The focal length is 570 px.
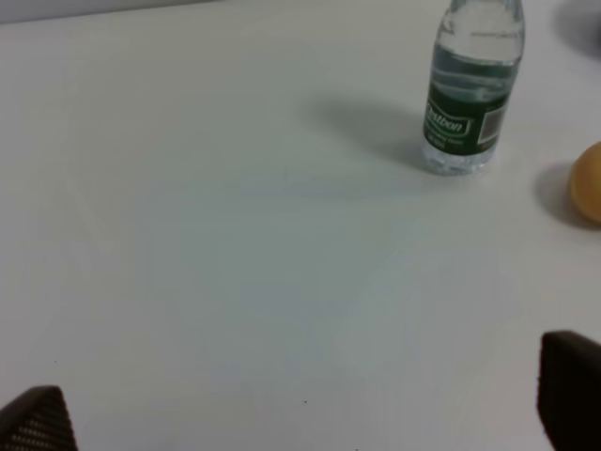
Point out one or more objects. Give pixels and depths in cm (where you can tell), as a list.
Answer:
- potato (589, 183): 41.3 cm
- water bottle (467, 94)

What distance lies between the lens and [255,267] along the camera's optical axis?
0.43 metres

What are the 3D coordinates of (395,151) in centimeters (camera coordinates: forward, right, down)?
(49.8, 8.4, -6.0)

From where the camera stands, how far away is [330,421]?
347 millimetres

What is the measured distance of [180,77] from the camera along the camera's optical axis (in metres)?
0.59

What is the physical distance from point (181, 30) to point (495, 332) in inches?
18.69

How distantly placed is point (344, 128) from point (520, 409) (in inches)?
11.06

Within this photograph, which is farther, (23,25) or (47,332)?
(23,25)

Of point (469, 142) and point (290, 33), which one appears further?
point (290, 33)

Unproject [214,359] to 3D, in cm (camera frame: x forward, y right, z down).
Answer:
(38.0, -5.6, 9.2)

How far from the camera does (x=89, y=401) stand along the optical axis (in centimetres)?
36.8

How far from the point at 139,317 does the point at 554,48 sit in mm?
473

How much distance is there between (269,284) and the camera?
0.42m

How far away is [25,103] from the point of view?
22.87 inches

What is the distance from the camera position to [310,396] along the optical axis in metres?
0.36

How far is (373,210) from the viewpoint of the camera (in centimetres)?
45.5

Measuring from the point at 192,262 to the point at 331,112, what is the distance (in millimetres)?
204

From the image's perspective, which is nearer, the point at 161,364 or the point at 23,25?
the point at 161,364
